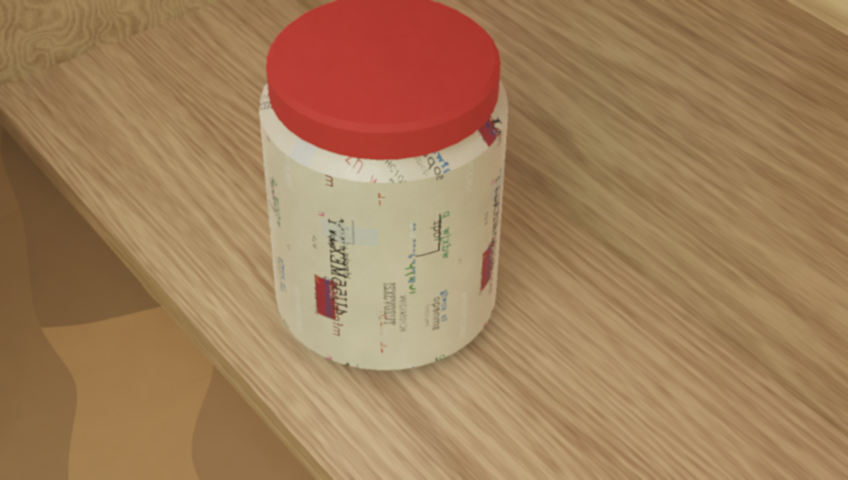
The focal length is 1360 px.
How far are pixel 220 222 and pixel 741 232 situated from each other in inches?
8.56

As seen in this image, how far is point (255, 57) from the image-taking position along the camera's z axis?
66.4 cm

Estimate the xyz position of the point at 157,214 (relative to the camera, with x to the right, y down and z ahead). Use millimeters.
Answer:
(-113, -11, 579)

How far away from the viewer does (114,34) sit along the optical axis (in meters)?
0.669

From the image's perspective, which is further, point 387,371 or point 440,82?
point 387,371

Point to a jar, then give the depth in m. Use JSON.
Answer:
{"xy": [384, 179], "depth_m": 0.445}

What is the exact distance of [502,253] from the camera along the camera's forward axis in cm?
56.3

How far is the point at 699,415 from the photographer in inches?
19.72

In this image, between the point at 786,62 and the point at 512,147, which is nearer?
the point at 786,62

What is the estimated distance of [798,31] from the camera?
430 mm

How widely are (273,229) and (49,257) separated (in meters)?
0.131

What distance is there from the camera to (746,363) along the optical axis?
520 millimetres

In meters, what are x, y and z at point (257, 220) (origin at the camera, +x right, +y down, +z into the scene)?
(-0.071, -0.008, 0.577)

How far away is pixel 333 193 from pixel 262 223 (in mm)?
129

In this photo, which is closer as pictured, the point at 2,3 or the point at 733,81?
the point at 733,81

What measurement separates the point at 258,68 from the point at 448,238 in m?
0.222

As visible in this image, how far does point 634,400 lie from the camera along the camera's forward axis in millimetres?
506

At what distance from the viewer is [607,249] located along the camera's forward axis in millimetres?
566
